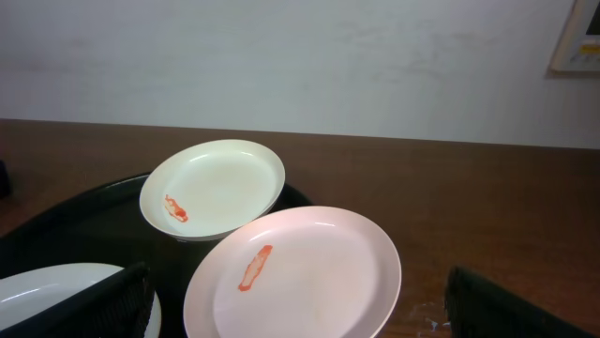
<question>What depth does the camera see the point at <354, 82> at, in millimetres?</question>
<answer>Seen from the camera, the point at <354, 82> lies at a depth of 566mm.</answer>
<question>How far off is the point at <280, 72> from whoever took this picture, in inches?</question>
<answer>The point at <280, 72> has a depth from the camera of 22.8in.</answer>
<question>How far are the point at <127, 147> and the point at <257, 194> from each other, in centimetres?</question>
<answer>The distance separating the point at <127, 147> and the point at <257, 194> is roughly 33.0cm.</answer>
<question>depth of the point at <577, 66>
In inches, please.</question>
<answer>The camera is separated from the point at <577, 66> by 19.1in.</answer>
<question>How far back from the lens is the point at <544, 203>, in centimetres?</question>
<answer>Seen from the camera, the point at <544, 203> lies at a depth of 41.4cm.</answer>
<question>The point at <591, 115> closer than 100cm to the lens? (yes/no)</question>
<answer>yes</answer>
